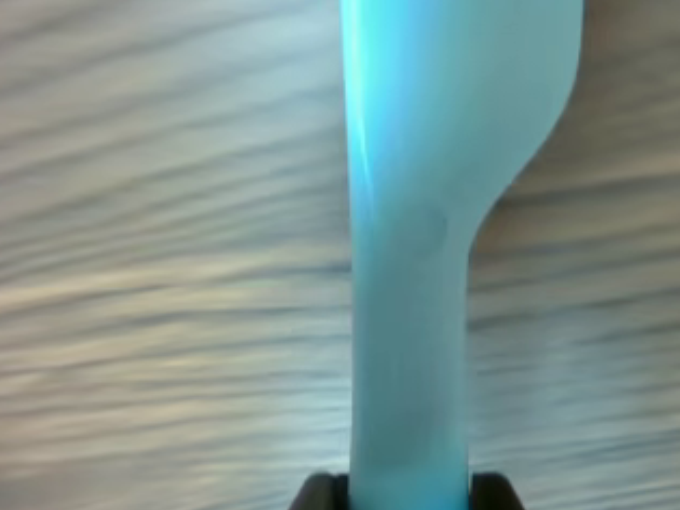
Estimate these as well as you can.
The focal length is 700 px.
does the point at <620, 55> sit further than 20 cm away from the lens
No

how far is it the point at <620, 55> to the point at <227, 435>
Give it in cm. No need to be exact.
Around 13 cm

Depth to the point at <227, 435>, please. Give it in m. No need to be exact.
Around 0.18 m

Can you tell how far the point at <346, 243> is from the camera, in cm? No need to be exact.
Around 15 cm

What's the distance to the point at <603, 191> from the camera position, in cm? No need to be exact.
Around 14 cm

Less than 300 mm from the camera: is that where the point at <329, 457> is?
Yes

